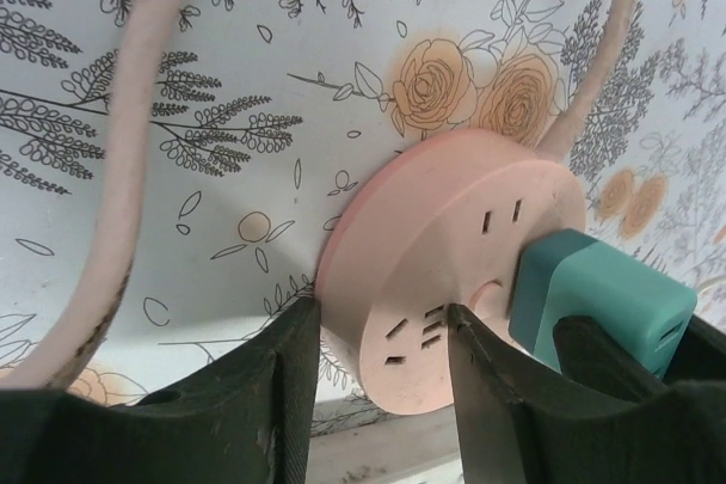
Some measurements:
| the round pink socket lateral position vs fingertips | right by 0.7 in |
